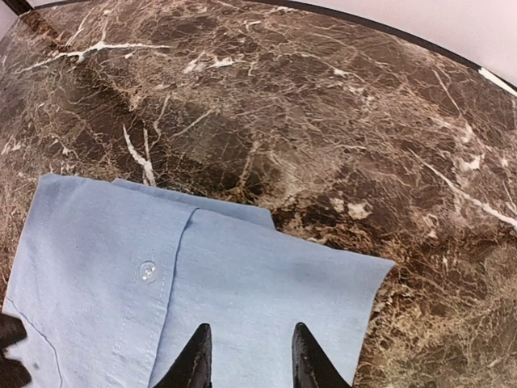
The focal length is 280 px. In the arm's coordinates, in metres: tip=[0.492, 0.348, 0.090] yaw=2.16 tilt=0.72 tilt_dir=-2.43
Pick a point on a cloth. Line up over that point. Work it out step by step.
Cloth: at (124, 264)
Where the gripper would land: (265, 309)
Error right in the image ~ -0.096 m
Error up in the image ~ 0.026 m
Image right, in the arm's axes = (cos(yaw), sin(yaw)) = (cos(2.16), sin(2.16)) = (-0.556, 0.831)
Image up, in the arm's axes = (-sin(yaw), cos(yaw)) = (-0.831, -0.556)
Move = error right * image right + error up * image up = -0.096 * (-0.556, 0.831) + 0.026 * (-0.831, -0.556) = (0.032, -0.094) m
Goal = tip + move = (0.492, 0.348) + (0.032, -0.094) = (0.524, 0.254) m
Length of the move = sqrt(0.032**2 + (-0.094)**2) = 0.099 m
Lined up before the move (within 0.02 m)? 0.099 >= 0.02, so no
